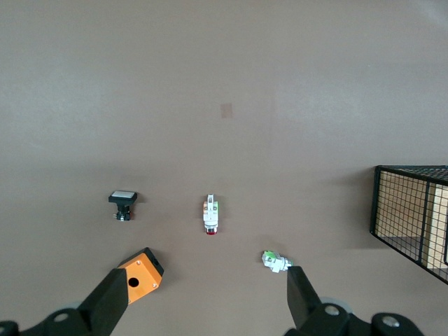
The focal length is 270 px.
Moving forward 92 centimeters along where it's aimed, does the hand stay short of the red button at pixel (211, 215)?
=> No
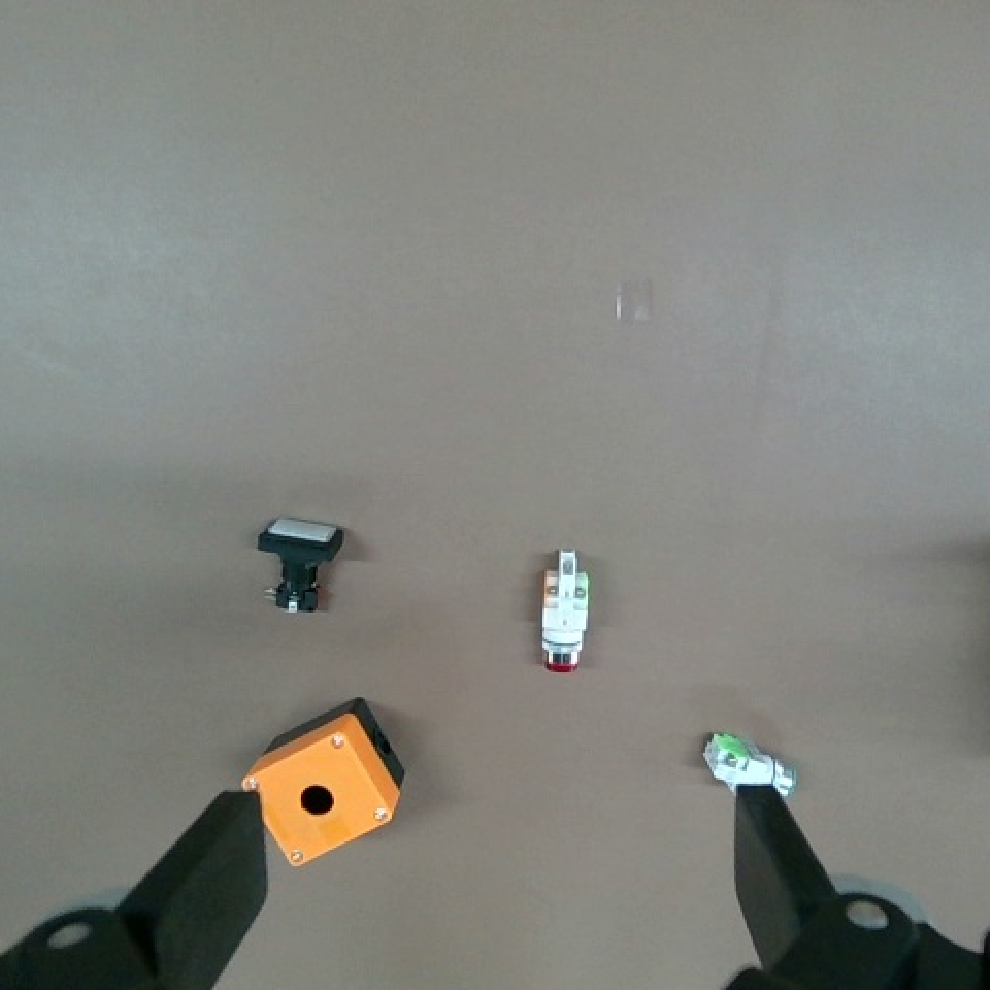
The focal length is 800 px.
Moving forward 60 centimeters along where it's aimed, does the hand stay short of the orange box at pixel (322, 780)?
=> No
